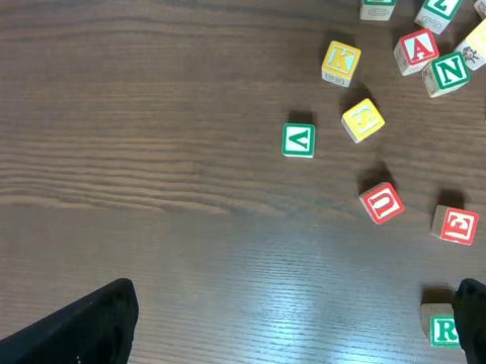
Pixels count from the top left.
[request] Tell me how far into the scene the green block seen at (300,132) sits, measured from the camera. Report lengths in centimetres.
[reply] about 31.7 cm
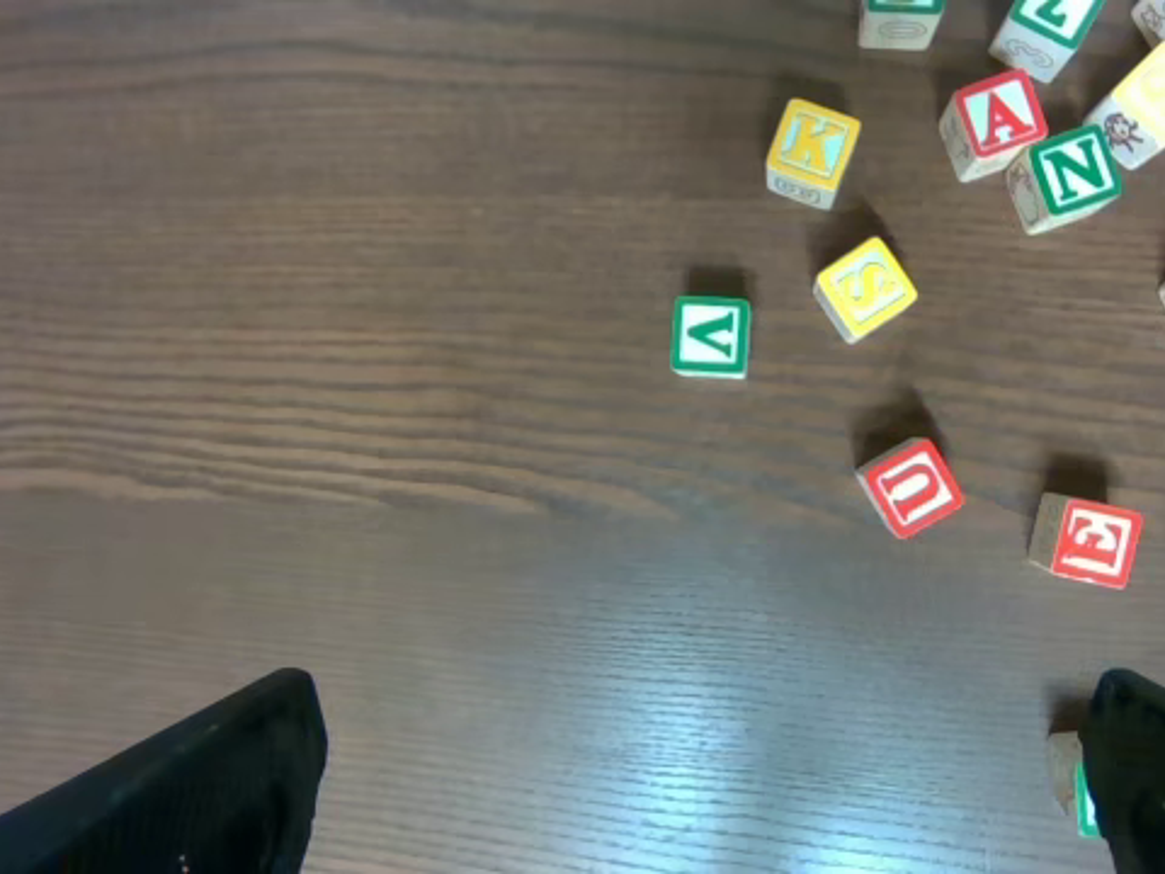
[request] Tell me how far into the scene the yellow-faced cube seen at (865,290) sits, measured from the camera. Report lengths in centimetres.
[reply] about 31.2 cm
